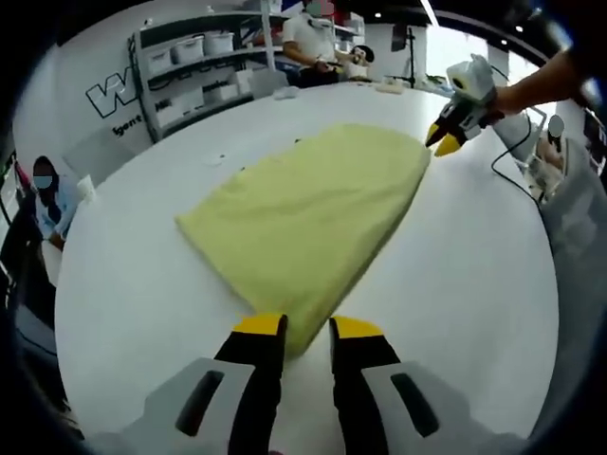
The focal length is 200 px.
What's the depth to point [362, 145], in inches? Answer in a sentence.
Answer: Point [362, 145] appears at a camera distance of 11.6 in.
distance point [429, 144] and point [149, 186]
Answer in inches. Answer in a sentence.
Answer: In the real scene, point [429, 144] and point [149, 186] are separated by 21.2 in, point to point.
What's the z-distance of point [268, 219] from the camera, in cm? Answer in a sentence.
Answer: The estimated depth of point [268, 219] from the camera is 18.9 cm.
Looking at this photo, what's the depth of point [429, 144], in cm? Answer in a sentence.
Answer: Seen from the camera, point [429, 144] lies at a depth of 27.2 cm.
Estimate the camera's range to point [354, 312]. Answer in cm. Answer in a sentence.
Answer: In camera coordinates, point [354, 312] has a depth of 13.1 cm.
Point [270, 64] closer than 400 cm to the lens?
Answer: yes
